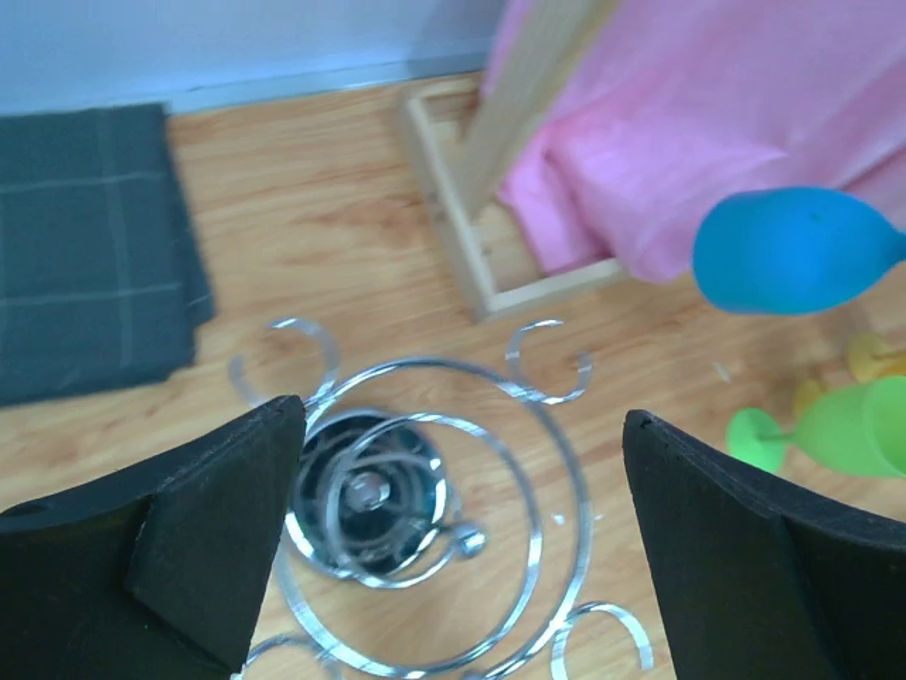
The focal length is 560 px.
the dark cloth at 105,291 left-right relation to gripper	Left.
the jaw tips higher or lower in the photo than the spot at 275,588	Higher.
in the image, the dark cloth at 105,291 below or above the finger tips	Above.
